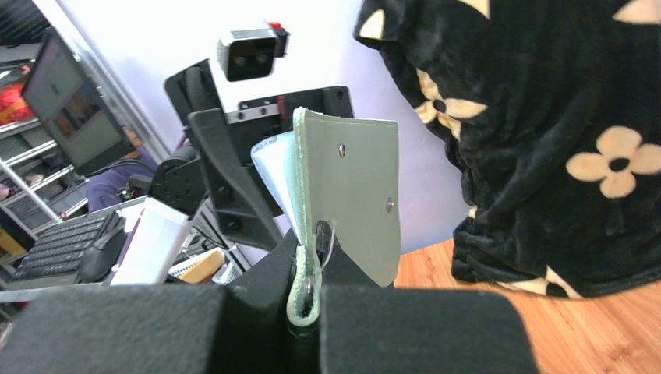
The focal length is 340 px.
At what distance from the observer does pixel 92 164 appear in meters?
0.667

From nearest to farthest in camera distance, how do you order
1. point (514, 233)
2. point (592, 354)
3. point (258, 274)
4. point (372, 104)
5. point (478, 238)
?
1. point (258, 274)
2. point (592, 354)
3. point (514, 233)
4. point (478, 238)
5. point (372, 104)

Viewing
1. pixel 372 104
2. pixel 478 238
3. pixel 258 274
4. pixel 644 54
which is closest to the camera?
pixel 258 274

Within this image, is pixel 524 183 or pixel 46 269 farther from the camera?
pixel 46 269

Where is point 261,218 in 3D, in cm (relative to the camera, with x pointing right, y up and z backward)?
(-4.5, -2.3, -22.7)

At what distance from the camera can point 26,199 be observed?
3.369 meters

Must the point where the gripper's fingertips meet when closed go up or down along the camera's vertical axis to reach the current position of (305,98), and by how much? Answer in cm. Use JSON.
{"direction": "up", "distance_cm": 9.3}

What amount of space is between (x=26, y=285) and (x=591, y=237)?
3.253 ft

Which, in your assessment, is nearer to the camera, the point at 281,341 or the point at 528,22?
the point at 281,341

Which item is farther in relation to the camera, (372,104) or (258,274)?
(372,104)

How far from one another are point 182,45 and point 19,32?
4.459m

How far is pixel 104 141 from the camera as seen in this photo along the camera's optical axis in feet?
1.902

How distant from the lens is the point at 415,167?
704 millimetres

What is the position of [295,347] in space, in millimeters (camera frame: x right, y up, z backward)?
(-7, -33, -68)

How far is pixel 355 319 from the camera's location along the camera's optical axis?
3.2 centimetres

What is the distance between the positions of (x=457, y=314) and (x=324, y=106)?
0.275 meters

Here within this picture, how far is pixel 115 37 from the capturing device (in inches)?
24.29

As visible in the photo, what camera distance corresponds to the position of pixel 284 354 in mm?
64

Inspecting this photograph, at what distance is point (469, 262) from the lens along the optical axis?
2.048 feet

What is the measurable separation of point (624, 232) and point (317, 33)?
0.571m

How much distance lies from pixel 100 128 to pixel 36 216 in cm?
391.2

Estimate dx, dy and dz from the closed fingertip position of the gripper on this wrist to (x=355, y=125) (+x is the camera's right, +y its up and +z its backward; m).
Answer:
(0.019, 0.048, -0.014)

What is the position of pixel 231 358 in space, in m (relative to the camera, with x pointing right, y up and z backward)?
(-0.012, -0.021, -0.040)

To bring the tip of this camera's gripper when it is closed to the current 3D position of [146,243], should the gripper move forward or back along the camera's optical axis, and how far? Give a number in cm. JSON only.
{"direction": "forward", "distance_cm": 24.6}

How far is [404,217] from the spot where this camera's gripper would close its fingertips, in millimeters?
641

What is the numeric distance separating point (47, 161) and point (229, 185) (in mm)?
4485

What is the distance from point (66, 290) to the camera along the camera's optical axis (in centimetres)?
3.4
